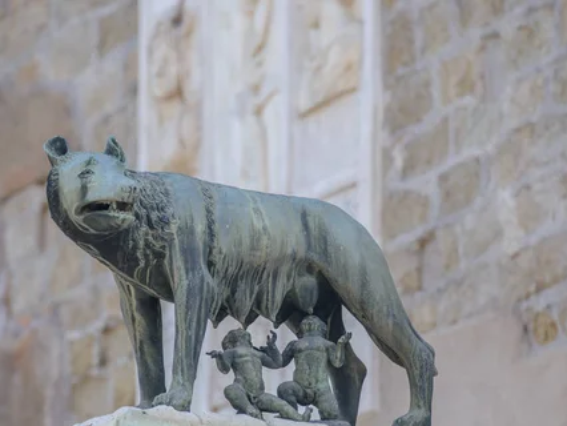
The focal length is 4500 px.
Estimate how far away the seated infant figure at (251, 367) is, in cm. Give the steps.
Edge pixels: (240, 328), (283, 418)
True size ≈ 18.8 cm
Size in pixels = √((283 − 240)² + (418 − 328)²) = 100 px
Distance from the camera = focal length × true size ÷ size in pixels = 4500 × 18.8 ÷ 100 = 846.0 cm
